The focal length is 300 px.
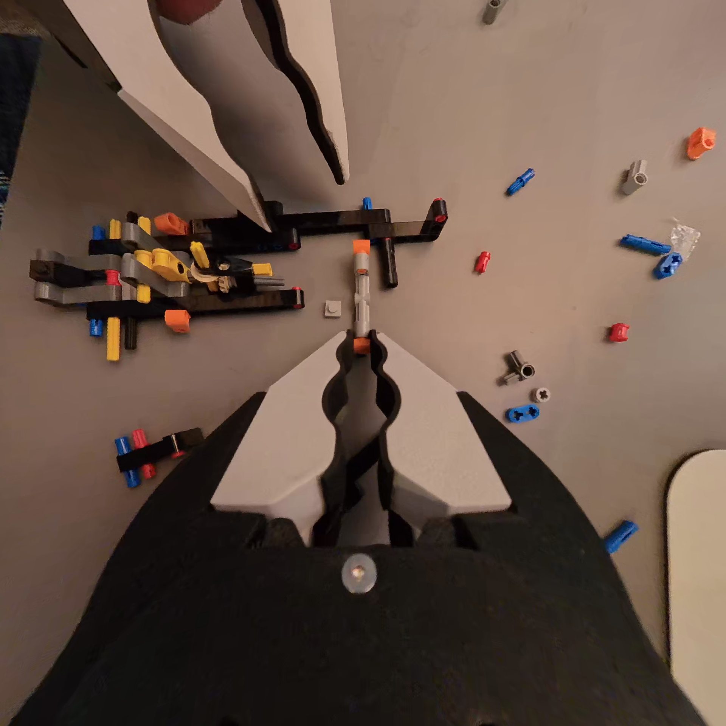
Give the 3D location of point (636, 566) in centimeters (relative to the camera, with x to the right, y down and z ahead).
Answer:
(13.5, 10.1, 15.1)

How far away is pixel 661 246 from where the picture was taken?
0.16 metres

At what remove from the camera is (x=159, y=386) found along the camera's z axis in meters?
0.15

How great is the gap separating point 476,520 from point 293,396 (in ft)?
0.19

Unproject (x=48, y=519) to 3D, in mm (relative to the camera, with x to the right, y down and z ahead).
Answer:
(-150, 74, 145)

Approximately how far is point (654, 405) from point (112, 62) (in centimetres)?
26.6

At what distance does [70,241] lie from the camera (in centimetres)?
15.9

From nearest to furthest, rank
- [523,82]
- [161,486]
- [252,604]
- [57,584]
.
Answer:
[252,604]
[161,486]
[57,584]
[523,82]

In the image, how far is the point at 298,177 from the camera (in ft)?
0.55

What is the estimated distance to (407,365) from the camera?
0.11 metres

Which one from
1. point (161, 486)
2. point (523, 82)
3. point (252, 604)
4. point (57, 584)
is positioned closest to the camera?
point (252, 604)

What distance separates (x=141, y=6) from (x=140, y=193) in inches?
3.58

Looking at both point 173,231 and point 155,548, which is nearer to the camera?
point 155,548

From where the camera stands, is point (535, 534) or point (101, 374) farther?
point (101, 374)

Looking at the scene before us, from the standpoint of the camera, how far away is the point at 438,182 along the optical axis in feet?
0.56

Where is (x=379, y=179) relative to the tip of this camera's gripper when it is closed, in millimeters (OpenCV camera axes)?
(9, -87, 17)

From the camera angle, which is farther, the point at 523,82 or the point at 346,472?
the point at 523,82

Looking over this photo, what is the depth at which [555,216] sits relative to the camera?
17.0cm

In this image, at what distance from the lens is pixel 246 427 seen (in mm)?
82

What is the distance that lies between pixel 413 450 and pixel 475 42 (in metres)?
0.24

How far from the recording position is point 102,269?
0.488ft

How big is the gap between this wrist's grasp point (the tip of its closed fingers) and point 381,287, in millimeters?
29

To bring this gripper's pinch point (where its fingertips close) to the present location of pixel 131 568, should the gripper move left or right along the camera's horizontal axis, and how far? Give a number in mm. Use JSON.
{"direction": "left", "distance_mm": 41}

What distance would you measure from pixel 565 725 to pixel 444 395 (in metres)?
0.07

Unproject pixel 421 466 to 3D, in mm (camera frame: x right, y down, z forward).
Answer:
(14, 24, 72)

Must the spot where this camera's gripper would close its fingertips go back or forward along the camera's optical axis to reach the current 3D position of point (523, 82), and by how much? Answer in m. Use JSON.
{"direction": "forward", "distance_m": 0.025}

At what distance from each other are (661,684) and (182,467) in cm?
9.0
